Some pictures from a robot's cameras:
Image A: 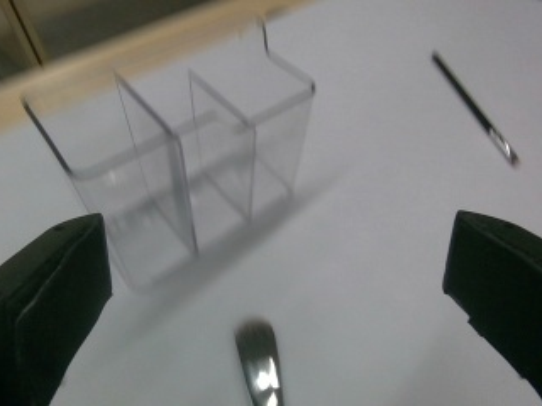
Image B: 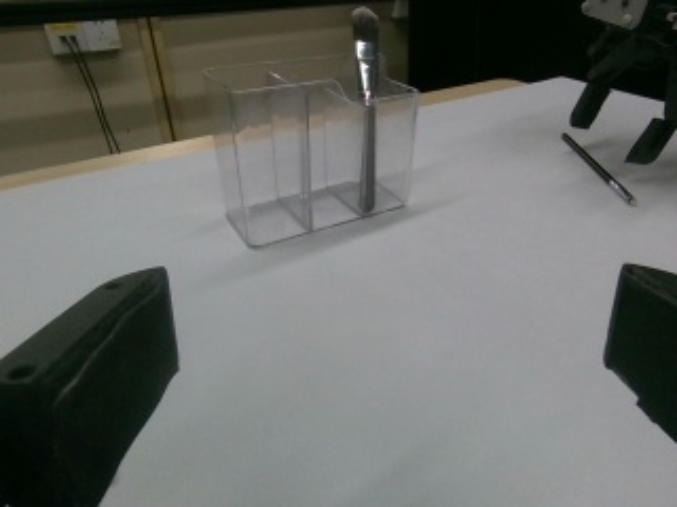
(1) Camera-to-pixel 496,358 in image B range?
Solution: 22.1 centimetres.
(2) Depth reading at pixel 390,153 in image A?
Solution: 29.1 centimetres.
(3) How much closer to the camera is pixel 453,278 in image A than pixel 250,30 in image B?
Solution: 139.3 centimetres.
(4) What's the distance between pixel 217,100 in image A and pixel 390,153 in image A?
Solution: 15.8 centimetres.
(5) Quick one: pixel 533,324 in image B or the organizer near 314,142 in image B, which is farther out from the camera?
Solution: The organizer near 314,142 in image B.
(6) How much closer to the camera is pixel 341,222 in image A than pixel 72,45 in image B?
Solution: 95.8 centimetres.
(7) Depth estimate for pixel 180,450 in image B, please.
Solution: 18.2 centimetres.
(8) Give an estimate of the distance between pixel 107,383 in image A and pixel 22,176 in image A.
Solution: 16.1 centimetres.
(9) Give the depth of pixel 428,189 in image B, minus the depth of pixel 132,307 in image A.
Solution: 17.3 centimetres.
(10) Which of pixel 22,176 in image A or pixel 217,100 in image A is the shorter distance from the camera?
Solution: Pixel 217,100 in image A.
